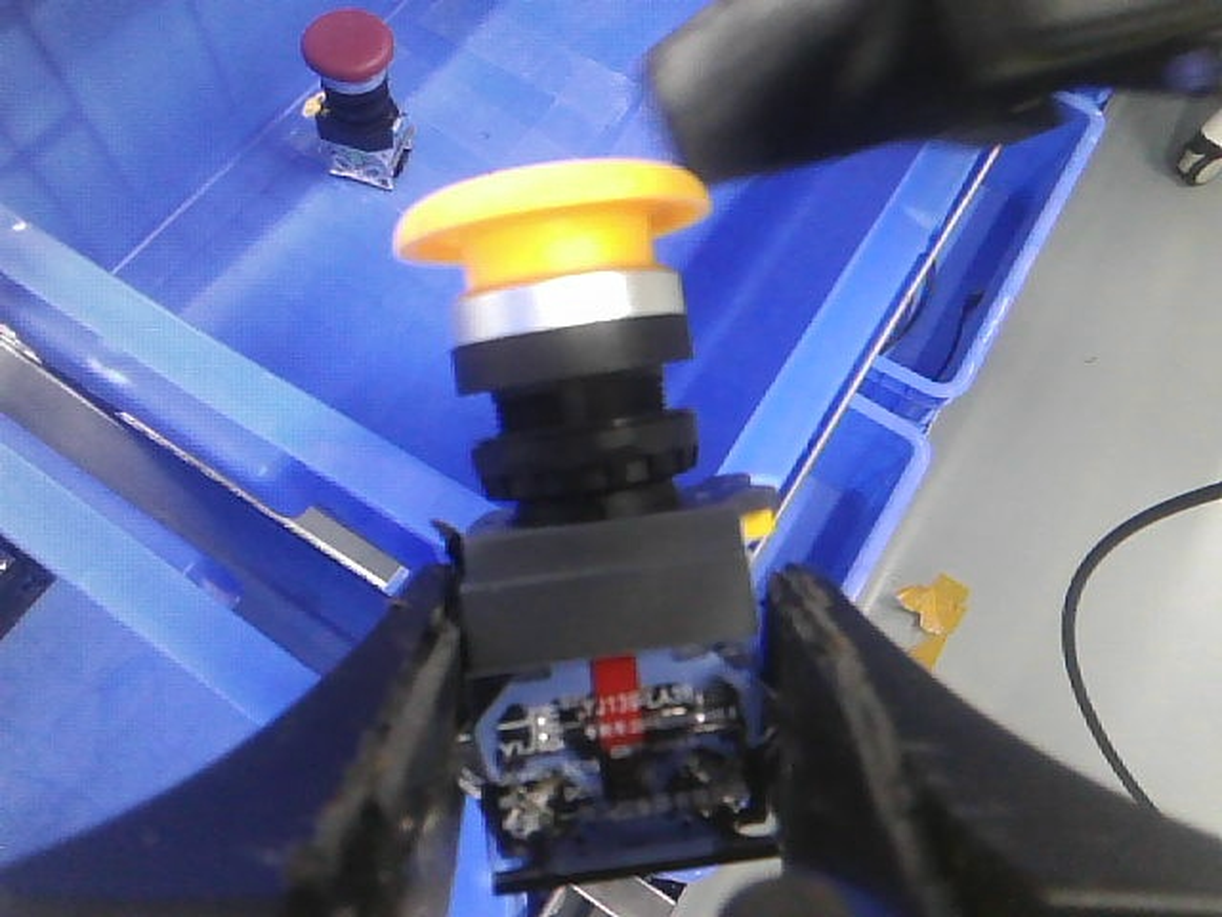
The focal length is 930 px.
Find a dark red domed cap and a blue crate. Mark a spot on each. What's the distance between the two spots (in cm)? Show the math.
Dark red domed cap: at (346, 42), depth ~ 39.8 cm
Blue crate: at (999, 211), depth ~ 111.7 cm
Difference in the image plane ~ 57.7 cm
Depth difference = 111.7 - 39.8 = 71.9 cm
Distance = sqrt(difference in the image plane**2 + depth difference**2) = sqrt(57.7**2 + 71.9**2) = 92.2 cm
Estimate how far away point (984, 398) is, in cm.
124.0
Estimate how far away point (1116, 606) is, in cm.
112.0
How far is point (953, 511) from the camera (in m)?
1.172
